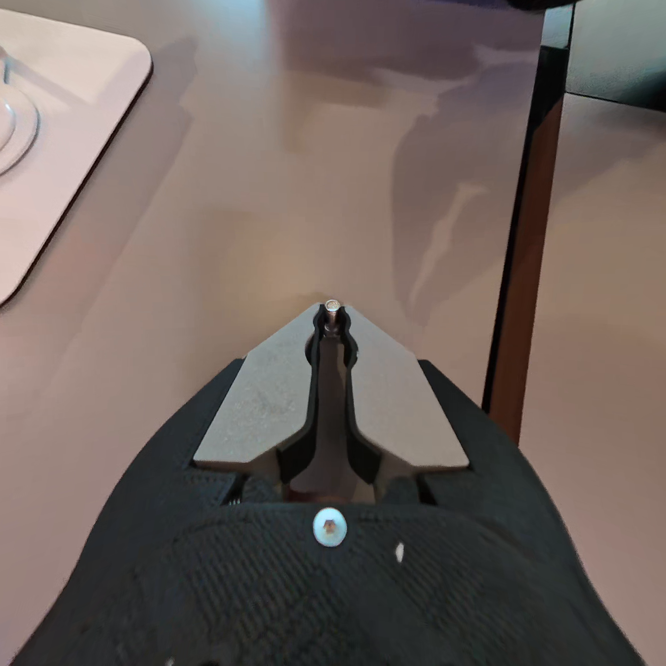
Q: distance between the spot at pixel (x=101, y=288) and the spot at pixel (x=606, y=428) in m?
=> 0.285 m.
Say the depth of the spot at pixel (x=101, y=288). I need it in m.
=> 0.164 m.
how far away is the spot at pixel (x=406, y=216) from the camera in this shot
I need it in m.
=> 0.173 m.
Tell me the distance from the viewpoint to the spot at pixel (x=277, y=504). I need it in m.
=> 0.053 m.
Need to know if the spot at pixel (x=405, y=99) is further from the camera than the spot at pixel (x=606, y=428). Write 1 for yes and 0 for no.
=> 1
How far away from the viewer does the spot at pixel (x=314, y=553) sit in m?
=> 0.047 m.
